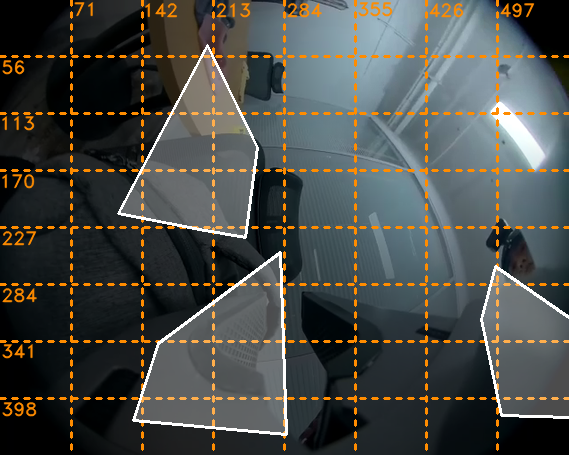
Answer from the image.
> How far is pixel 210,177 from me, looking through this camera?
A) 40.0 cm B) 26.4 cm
B
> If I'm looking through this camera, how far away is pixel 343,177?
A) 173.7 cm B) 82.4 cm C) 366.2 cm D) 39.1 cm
B
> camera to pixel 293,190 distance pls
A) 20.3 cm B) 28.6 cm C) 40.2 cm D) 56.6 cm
C
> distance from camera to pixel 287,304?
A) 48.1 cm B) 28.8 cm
A
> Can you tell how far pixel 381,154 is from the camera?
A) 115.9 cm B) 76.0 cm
A
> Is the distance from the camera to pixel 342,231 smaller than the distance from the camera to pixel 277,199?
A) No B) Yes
A
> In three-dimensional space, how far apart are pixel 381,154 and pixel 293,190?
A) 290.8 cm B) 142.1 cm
B
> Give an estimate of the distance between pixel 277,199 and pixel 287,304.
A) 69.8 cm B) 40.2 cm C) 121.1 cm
B
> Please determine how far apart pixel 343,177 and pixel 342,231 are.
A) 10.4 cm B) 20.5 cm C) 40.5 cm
C
